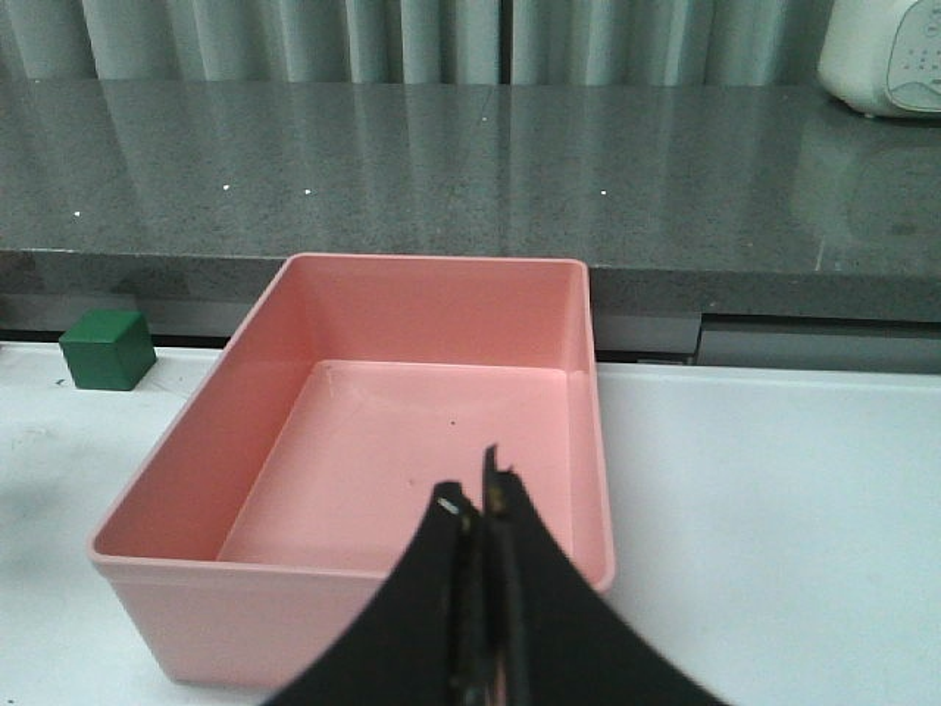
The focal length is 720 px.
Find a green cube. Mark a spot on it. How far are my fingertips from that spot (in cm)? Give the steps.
Where the fingertips would meet: at (484, 534), depth ≈ 11.7 cm
Green cube: at (109, 349), depth ≈ 58.3 cm
Forward = object depth - fingertip depth = 58.3 - 11.7 = 46.6 cm
Right of the fingertips ≈ -28.8 cm
Down from the fingertips ≈ -2.1 cm
Straight-line distance = √(forward² + right² + down²) = √(46.6² + (-28.8)² + (-2.1)²) = 54.8 cm
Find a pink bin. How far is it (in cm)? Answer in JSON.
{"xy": [363, 386], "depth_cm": 59.8}
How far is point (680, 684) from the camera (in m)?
0.064
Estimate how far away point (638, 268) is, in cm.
57.9
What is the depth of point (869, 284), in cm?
56.3
